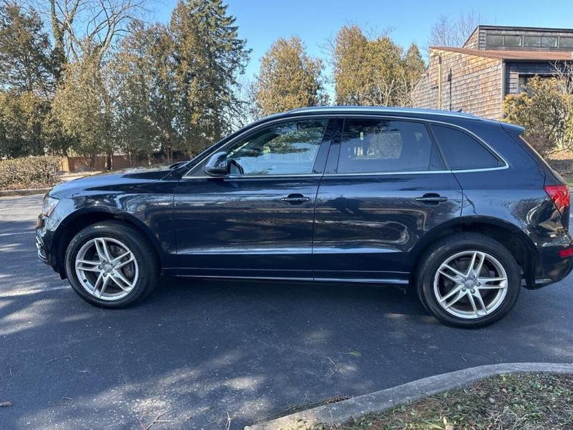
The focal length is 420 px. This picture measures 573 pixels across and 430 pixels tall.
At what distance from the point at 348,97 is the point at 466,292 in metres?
28.3

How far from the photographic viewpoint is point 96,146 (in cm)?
2149

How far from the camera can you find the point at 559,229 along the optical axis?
340 centimetres

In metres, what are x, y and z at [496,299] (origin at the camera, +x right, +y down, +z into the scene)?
(1.75, 0.70, 3.49)

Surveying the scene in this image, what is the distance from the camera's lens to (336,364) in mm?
3007

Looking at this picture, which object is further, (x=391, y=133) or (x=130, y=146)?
(x=130, y=146)

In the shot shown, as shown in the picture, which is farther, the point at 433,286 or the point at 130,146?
the point at 130,146

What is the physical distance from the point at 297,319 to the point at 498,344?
164cm

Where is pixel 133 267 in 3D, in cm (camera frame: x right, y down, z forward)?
(-142, 49, 398)

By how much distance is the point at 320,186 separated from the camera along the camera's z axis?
3563 mm

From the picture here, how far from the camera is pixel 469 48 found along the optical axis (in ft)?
84.6

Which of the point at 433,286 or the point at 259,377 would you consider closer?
the point at 259,377

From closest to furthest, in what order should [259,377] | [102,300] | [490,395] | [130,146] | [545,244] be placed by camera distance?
[490,395]
[259,377]
[545,244]
[102,300]
[130,146]

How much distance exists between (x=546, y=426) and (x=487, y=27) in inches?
1129

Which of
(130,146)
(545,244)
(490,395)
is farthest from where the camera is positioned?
(130,146)

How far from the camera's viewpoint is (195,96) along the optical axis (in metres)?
22.7

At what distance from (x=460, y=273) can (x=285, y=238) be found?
151cm

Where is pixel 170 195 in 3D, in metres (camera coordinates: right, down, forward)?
(-1.02, -0.17, 3.76)

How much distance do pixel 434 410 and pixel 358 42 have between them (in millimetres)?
31867

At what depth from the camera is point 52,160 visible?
15190 millimetres

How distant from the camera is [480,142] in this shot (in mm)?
3507

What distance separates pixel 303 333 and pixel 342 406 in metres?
1.15

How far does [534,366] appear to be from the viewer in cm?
275
